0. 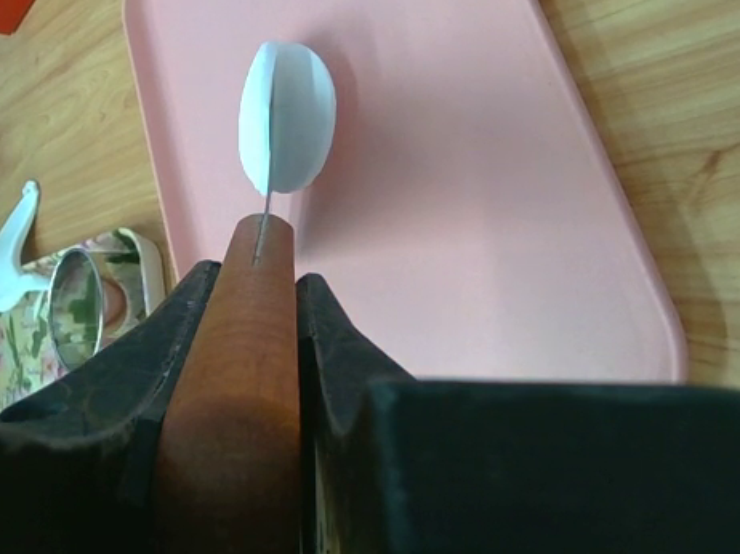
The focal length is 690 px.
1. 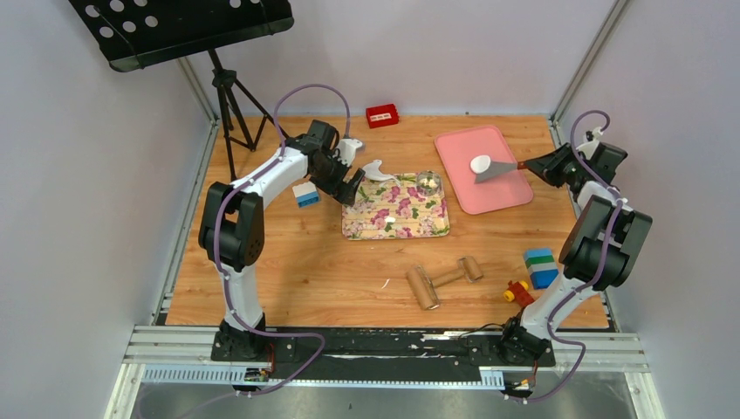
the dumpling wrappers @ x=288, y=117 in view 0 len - 0.059 metres
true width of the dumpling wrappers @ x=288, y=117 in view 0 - 0.039 metres
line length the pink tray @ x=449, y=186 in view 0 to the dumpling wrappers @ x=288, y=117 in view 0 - 0.067 metres
